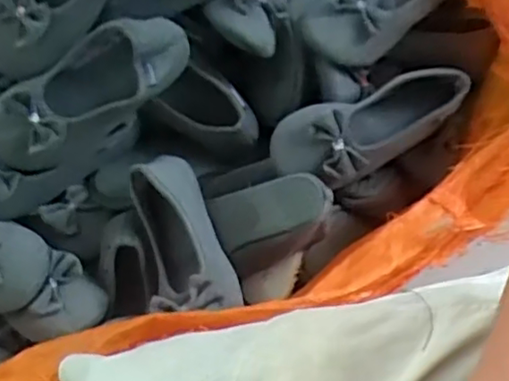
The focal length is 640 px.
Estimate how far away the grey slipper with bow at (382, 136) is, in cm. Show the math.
Opposite edges: (271, 158), (469, 90)
Actual span ≈ 23.6 cm
Span in pixels = sqrt((469 - 271)^2 + (158 - 90)^2) = 209 px
Distance = focal length * actual span / span in pixels = 640 * 23.6 / 209 = 72.3 cm
